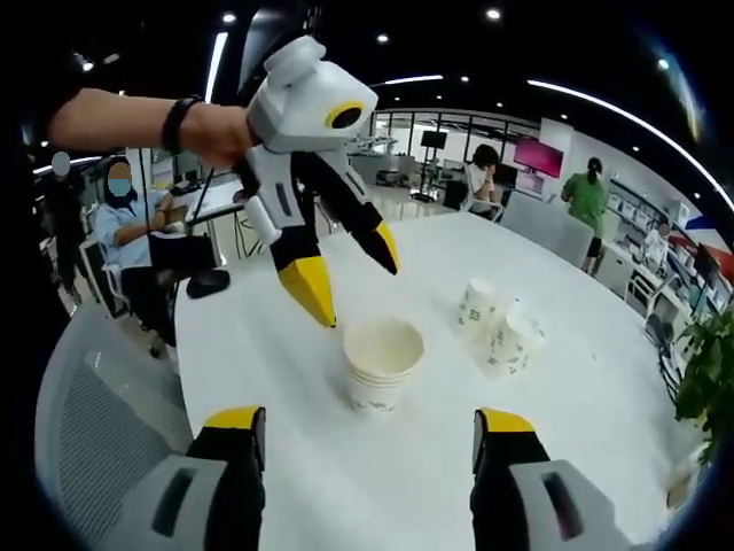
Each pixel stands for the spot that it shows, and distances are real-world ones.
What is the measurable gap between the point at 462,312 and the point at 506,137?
5.264 meters

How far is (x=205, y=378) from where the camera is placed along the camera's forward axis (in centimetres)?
25.2

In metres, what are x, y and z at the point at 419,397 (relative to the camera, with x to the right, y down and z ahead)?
(0.062, 0.127, 0.271)

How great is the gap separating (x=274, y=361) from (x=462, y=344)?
0.909 feet

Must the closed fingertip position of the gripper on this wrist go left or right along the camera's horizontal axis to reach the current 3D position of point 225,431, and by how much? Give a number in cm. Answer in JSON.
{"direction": "left", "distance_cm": 6.7}

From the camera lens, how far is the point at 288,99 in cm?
10.6

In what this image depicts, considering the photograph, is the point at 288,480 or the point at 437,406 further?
the point at 437,406

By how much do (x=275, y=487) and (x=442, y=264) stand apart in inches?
21.50

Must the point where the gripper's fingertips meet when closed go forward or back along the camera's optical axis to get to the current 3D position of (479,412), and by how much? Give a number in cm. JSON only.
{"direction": "back", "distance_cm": 2.7}

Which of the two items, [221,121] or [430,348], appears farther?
[430,348]

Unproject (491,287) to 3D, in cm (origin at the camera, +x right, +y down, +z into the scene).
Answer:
(19.2, -1.0, 34.2)

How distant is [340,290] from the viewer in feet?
1.443

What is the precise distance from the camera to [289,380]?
27.5 centimetres

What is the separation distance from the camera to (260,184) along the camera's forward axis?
13.0cm

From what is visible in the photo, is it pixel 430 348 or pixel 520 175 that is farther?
pixel 520 175

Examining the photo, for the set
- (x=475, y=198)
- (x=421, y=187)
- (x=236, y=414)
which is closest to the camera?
(x=236, y=414)

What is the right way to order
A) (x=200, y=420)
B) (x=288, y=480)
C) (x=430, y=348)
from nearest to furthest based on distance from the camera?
(x=288, y=480), (x=200, y=420), (x=430, y=348)

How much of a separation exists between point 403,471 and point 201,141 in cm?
36.2

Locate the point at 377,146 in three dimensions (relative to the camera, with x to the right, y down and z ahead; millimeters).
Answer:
(198, -3181, 4477)

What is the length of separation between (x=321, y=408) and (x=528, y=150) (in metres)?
2.986

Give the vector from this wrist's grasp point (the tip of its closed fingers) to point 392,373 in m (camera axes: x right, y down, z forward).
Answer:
(0.008, 0.008, 0.055)

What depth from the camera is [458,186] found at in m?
3.484

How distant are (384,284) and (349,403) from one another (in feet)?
0.861

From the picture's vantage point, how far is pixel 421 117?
4487 millimetres

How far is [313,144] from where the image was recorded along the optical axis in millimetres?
150

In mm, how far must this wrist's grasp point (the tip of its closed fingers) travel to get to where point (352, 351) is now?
76

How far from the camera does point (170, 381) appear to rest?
0.246 m
